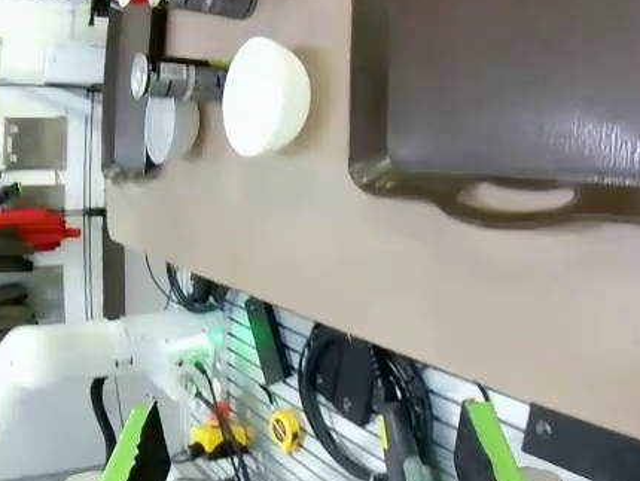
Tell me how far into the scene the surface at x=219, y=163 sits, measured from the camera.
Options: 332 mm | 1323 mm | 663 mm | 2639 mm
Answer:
663 mm
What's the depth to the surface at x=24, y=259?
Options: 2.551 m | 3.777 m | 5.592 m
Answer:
3.777 m
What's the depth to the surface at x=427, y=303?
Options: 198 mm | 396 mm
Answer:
396 mm
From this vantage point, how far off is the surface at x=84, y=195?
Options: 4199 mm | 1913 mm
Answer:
4199 mm
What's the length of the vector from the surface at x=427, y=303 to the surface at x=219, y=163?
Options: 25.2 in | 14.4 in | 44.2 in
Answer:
14.4 in
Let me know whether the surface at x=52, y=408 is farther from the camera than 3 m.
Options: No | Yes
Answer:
Yes
